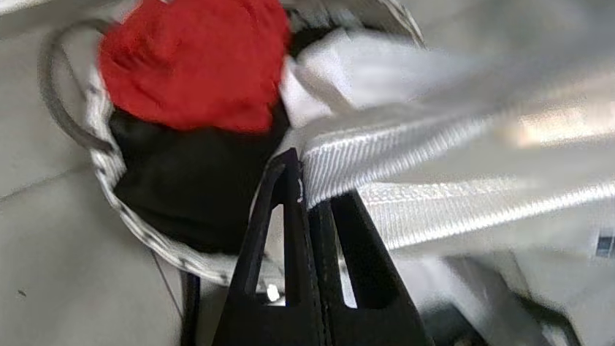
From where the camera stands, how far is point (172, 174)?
0.460 m

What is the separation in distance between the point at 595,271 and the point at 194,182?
86.6 cm

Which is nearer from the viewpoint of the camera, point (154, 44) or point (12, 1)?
point (154, 44)

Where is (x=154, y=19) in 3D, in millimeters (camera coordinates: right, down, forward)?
(-153, -152, 459)

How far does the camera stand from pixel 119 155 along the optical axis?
47.2 cm

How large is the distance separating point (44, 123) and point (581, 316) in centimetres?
104.1

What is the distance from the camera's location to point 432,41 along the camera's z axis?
3.135 ft

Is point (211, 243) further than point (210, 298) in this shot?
No

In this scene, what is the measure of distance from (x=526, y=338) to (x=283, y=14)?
0.508 meters

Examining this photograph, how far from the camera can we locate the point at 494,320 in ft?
2.068

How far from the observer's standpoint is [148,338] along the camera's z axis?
0.740 metres

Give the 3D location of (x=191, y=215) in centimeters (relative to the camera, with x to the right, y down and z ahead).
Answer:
(-11.8, 4.2, 46.3)

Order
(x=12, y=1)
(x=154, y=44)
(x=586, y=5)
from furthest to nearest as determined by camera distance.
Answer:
1. (x=586, y=5)
2. (x=12, y=1)
3. (x=154, y=44)

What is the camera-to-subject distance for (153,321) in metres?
0.746

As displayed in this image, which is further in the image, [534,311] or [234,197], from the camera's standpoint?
[534,311]

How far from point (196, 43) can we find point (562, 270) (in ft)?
2.766

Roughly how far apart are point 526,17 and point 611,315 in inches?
24.37

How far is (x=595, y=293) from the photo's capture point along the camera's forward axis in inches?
38.43

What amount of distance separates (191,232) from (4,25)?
0.511 meters

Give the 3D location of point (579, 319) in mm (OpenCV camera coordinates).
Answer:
(518, 281, 956)

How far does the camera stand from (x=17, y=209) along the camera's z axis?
2.310 ft

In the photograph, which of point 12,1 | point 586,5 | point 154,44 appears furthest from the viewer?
point 586,5

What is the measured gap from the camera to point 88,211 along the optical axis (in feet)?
2.417
